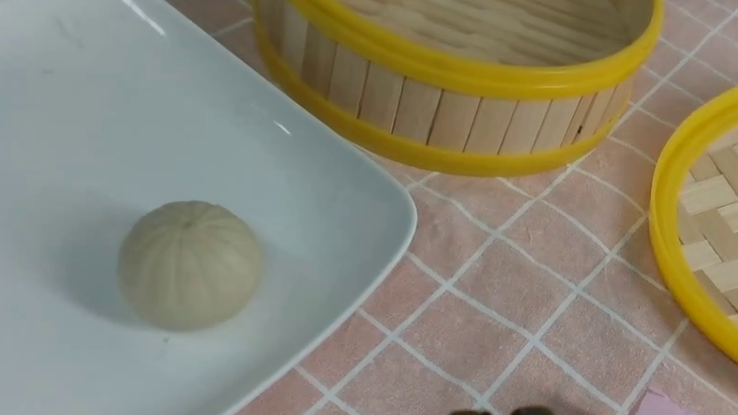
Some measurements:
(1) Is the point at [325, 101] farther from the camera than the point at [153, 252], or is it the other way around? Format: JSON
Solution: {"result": "point at [325, 101]"}
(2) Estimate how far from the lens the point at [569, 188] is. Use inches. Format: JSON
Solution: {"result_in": 17.4}
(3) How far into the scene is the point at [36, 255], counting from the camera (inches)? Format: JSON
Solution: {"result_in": 14.3}
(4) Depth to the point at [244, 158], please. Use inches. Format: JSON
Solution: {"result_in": 16.3}
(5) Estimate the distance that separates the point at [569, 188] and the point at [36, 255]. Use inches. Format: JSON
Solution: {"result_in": 10.0}
